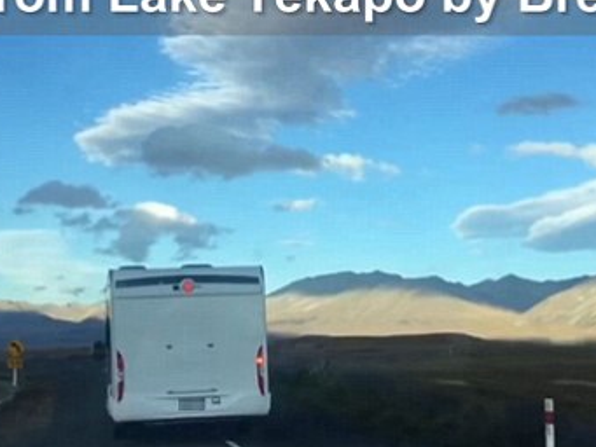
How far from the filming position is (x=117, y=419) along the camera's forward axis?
22.9 m

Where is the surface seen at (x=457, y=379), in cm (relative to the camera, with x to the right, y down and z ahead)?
(668, 657, 5627)

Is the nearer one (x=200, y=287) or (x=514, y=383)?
(x=200, y=287)

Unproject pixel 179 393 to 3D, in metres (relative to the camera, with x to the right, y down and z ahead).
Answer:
(-2.05, 2.94, 23.00)

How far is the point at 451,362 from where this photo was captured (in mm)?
77222

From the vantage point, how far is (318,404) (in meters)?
36.3

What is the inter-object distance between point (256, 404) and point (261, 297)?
1.87 m

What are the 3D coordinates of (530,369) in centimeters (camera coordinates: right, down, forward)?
(1328, 834, 7666)

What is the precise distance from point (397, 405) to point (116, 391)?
9.92 m

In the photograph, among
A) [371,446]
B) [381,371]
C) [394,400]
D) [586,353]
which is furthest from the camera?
[586,353]

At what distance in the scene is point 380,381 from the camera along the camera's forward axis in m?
39.0

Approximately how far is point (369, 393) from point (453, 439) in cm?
1271

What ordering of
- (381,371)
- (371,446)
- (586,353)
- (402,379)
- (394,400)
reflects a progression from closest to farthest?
(371,446)
(394,400)
(402,379)
(381,371)
(586,353)

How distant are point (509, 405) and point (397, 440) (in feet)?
15.8

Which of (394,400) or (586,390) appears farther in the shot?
(586,390)

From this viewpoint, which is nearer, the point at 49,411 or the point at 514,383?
the point at 49,411

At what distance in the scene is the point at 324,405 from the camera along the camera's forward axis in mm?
35410

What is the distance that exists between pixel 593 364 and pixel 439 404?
50.0 metres

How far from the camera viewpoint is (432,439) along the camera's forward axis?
23.4m

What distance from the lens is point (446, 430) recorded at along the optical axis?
80.7 feet

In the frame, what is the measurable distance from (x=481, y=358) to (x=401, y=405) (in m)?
49.8

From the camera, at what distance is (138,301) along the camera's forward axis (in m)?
22.9

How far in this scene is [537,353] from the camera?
65041 mm
